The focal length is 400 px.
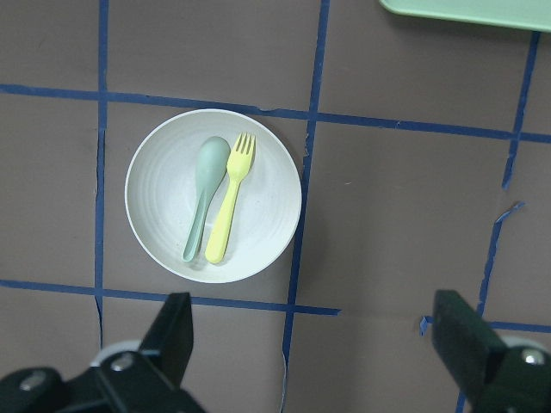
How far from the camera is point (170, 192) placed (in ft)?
1.53

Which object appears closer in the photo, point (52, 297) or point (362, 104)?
point (362, 104)

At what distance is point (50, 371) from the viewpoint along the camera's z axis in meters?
0.10

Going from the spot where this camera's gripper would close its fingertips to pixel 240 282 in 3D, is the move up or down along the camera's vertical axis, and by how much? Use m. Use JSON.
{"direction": "down", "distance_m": 0.057}

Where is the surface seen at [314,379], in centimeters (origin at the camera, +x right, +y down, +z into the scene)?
(4.1, 22.3, 51.6)

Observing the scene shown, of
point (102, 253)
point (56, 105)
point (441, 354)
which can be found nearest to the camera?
point (441, 354)

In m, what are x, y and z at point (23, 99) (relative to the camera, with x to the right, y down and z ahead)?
(-0.289, -0.118, 0.448)

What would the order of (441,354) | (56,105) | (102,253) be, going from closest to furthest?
(441,354), (56,105), (102,253)

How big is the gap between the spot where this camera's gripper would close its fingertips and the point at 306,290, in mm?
343

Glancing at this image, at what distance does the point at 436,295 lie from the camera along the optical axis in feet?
0.47

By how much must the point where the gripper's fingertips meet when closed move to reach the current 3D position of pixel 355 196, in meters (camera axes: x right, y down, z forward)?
(0.074, -0.049, 0.315)

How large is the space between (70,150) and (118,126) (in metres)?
0.06

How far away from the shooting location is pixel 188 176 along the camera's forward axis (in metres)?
0.47

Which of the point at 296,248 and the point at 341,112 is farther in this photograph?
the point at 296,248

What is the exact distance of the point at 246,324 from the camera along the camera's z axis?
502mm

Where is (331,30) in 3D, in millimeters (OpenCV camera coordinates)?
(53, -190, 439)

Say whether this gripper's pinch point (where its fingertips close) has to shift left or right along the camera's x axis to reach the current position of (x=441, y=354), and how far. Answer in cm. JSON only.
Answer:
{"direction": "right", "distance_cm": 4.3}

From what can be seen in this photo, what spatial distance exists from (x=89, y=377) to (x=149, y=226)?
1.232 ft

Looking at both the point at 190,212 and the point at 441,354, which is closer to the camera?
the point at 441,354

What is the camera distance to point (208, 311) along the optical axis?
499 millimetres

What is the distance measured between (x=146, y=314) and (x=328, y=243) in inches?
9.49

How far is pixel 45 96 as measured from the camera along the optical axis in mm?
448

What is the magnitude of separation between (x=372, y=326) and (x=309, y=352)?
0.09 m

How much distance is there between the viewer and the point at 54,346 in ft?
1.65

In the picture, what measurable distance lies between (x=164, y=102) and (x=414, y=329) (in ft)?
1.34

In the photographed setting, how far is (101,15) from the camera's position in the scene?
433 millimetres

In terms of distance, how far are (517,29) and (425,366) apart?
0.41 m
